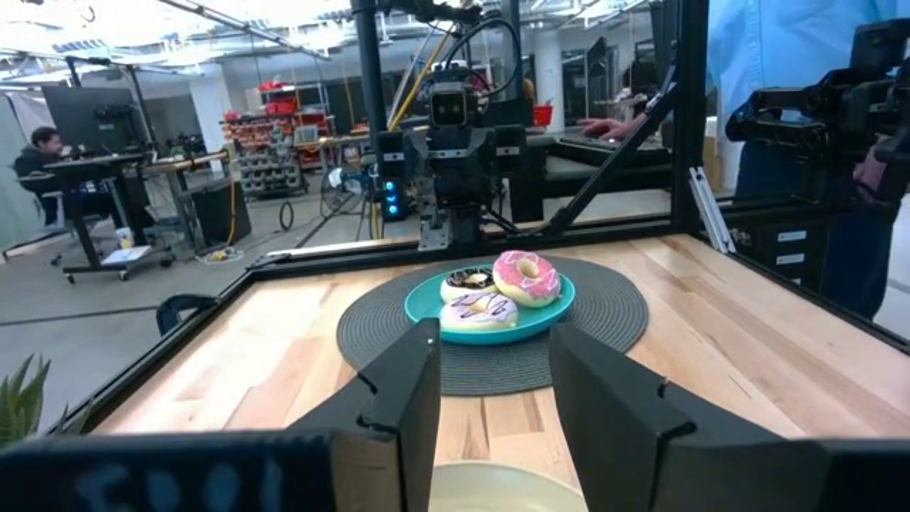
the round beige plate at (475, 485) ahead of fingertips along the gripper's axis (cm): 10.7
the mini donut at (526, 276) depth along approach from the jaw tips (cm): 33.3
the round beige plate in-plane gripper correction (cm; count right and up as positive): -0.1, -15.6
